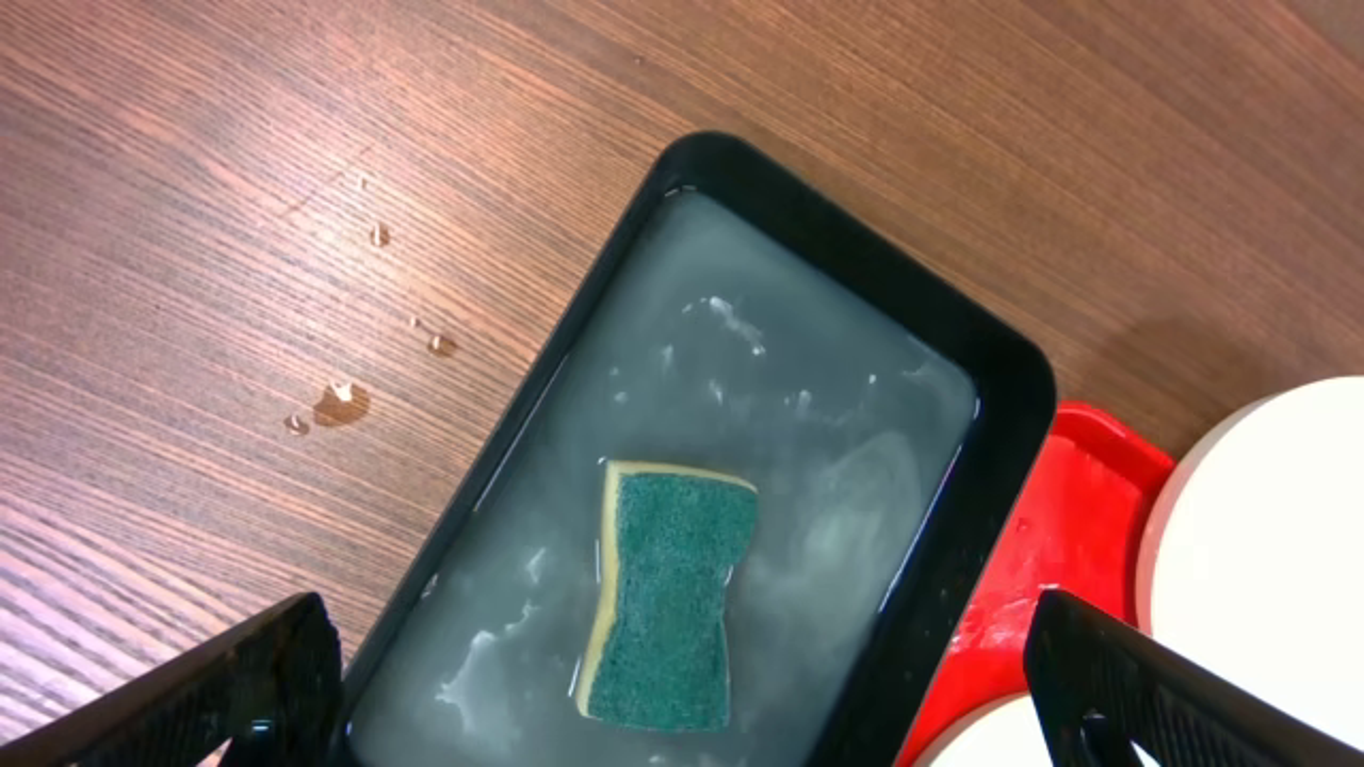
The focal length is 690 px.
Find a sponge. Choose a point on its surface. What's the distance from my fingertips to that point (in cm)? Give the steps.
Where the fingertips would meet: at (675, 629), depth ≈ 9.5 cm
Sponge: at (678, 512), depth ≈ 25.0 cm
Ahead = object depth − fingertip depth = 25.0 − 9.5 = 15.5 cm
Right of the fingertips ≈ 0.0 cm
Down from the fingertips ≈ 1.2 cm
Straight-line distance = √(ahead² + right² + down²) = √(15.5² + 0.0² + 1.2²) = 15.5 cm
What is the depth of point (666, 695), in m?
0.24
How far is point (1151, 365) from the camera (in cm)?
34.0
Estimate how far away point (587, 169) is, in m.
0.28
